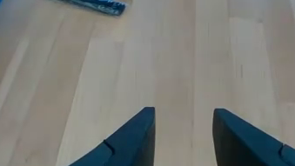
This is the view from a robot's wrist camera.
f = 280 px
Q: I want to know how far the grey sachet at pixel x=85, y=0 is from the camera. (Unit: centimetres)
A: 41.2 cm.
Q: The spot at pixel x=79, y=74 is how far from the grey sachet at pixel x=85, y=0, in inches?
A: 5.0 in.
